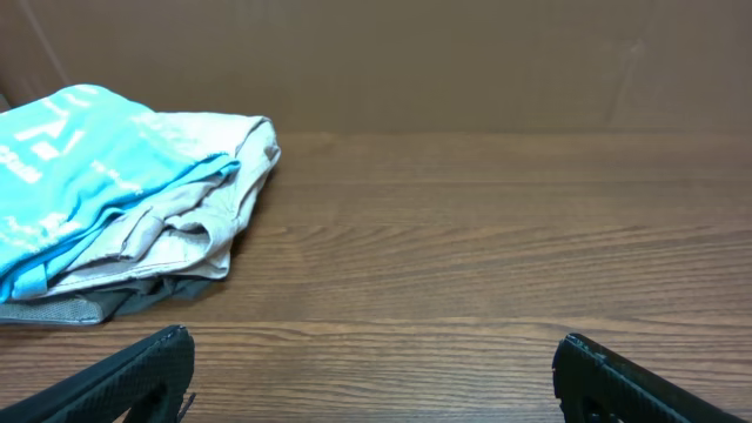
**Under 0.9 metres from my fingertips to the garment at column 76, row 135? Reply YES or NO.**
YES

